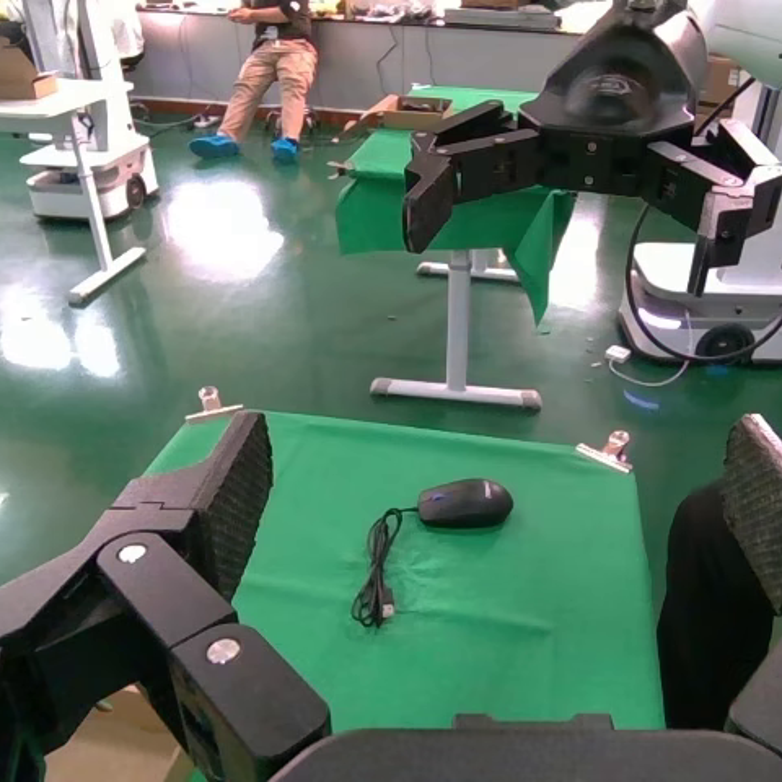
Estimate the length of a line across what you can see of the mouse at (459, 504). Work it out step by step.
Real size ≈ 10.6 cm
Endpoints: (417, 504), (512, 504)
Size in the image = 512 - 417 = 95 px
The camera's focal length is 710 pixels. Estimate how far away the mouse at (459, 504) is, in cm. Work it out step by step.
Depth = focal length * real size / size in the image = 710 * 10.6 / 95 = 79.2 cm
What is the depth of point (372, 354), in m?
2.699
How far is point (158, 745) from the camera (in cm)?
56.4
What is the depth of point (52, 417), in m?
2.285
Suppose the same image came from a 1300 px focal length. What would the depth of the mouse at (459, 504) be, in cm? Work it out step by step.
Depth = focal length * real size / size in the image = 1300 * 10.6 / 95 = 145.1 cm
